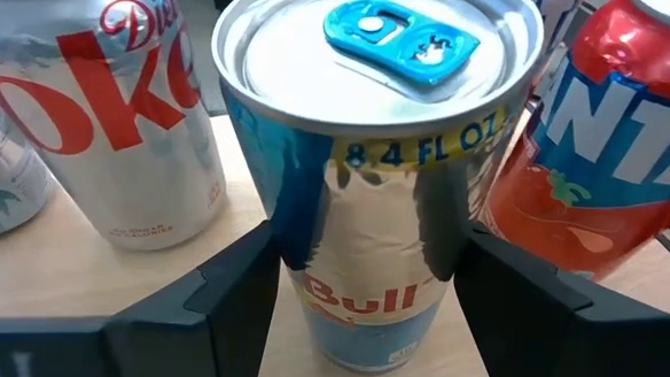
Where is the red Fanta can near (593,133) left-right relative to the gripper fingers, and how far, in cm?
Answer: Should be 7.4cm right.
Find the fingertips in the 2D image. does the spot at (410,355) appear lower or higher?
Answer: In the 2D image, the spot at (410,355) appears lower than the fingertips.
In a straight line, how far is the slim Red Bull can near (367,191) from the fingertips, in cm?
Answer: 5.0cm away.
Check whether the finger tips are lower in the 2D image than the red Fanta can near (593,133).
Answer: Yes.
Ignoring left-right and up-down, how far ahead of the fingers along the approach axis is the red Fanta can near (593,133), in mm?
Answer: Roughly 23mm.
